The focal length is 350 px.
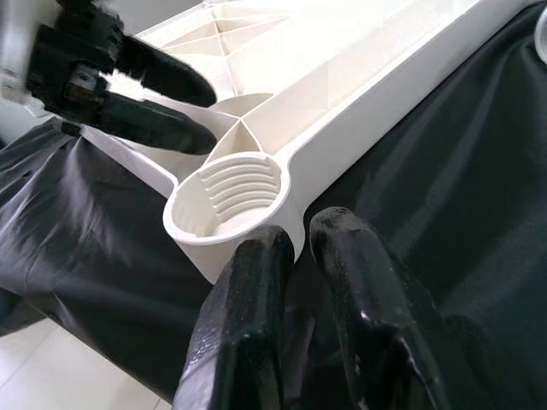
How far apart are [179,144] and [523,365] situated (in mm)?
172

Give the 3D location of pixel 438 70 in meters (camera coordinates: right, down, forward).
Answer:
(0.097, -0.076, 0.202)

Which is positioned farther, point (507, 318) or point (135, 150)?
point (135, 150)

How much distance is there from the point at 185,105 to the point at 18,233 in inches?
5.80

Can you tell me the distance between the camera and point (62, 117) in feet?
0.53

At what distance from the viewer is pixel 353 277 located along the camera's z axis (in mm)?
65

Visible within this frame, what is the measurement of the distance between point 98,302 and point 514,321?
0.554ft

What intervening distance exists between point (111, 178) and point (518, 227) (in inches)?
9.61

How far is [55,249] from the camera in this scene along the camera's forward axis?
0.21 metres

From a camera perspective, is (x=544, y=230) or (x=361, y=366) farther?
(x=544, y=230)

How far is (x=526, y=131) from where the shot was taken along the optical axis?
0.17 meters

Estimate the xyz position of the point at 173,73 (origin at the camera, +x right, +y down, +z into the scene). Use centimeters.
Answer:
(-6.2, -7.8, 21.2)

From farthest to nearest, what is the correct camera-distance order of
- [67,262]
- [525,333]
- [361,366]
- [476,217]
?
[67,262], [476,217], [525,333], [361,366]

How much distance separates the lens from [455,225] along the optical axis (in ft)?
0.46

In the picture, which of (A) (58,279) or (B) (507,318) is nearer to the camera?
(B) (507,318)

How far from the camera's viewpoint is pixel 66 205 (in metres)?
0.24

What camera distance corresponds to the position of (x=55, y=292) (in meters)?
0.18

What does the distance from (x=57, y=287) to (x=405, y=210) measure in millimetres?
181

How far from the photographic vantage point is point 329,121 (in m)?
0.15

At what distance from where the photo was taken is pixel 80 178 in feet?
0.86

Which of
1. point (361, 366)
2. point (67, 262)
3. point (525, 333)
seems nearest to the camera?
point (361, 366)

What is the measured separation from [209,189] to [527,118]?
6.37 inches

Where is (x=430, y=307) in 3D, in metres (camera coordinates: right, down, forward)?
(0.028, 0.019, 0.061)
